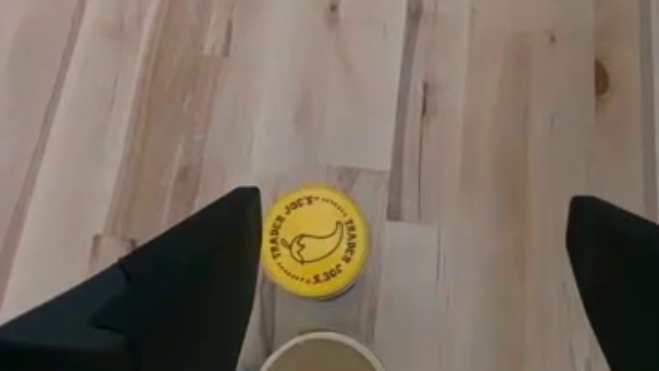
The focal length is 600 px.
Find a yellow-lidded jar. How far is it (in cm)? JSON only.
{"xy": [314, 241], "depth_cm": 26.0}
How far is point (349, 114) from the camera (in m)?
0.39
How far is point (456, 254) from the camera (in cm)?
36.6
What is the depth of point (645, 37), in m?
0.26
